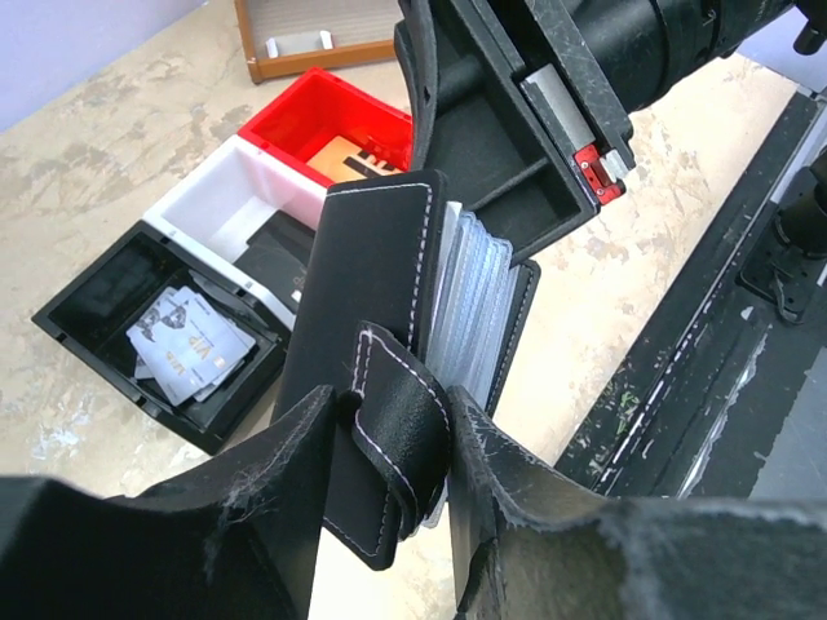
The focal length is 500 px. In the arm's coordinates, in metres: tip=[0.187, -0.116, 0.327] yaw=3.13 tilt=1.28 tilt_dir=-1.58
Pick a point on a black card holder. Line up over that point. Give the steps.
Black card holder: pixel (363, 322)
Spot straight below the gripper: (392, 398)
Offset right in the picture ≈ -0.008 m
Offset up in the picture ≈ 0.018 m
Picture right, in the arm's axes = (cos(yaw), sin(yaw)) = (cos(3.13), sin(3.13)) = (-1.000, 0.012)
Picture up, in the arm's axes = (-sin(yaw), cos(yaw)) = (-0.012, -1.000)
Move = offset right * picture right + offset up * picture up = -0.008 * (-1.000, 0.012) + 0.018 * (-0.012, -1.000) = (0.008, -0.018) m
Target = tip + move = (0.187, -0.116) + (0.008, -0.018) = (0.195, -0.134) m
Length of the move = sqrt(0.008^2 + (-0.018)^2) = 0.01970 m
Lined up before moving (within 0.02 m)? 0.01970 < 0.02, so yes
